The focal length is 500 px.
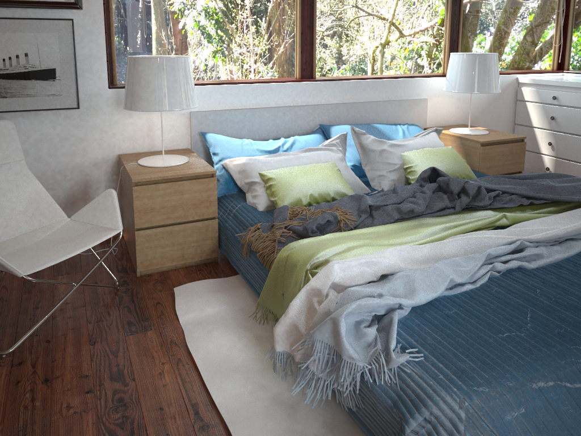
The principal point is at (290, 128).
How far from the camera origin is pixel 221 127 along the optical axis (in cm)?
319

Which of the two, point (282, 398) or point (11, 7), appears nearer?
point (282, 398)

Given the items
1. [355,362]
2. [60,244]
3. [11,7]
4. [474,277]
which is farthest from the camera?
[11,7]

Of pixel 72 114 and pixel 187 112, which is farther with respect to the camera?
pixel 187 112

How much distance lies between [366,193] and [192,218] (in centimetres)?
102

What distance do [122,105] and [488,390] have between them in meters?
2.40

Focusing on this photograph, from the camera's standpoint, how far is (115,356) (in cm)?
188

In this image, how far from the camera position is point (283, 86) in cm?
338

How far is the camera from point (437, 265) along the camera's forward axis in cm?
178

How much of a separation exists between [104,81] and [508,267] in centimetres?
231

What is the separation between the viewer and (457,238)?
201 cm

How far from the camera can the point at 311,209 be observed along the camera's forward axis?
2.39 m

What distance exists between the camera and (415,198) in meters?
2.40

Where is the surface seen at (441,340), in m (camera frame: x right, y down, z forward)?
(0.45, 0.63, 1.48)

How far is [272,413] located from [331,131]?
6.79ft

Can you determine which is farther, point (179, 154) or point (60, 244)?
point (179, 154)

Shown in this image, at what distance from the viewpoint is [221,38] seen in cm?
328

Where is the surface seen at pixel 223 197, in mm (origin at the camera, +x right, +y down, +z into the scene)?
(-390, 408, 2899)

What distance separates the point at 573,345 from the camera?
57.2 inches

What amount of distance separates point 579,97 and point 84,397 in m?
3.77

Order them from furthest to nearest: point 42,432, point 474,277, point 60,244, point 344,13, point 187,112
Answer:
point 344,13 → point 187,112 → point 60,244 → point 474,277 → point 42,432

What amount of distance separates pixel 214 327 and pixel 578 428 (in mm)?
1298

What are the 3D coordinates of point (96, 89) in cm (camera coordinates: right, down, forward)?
(-113, -22, 288)
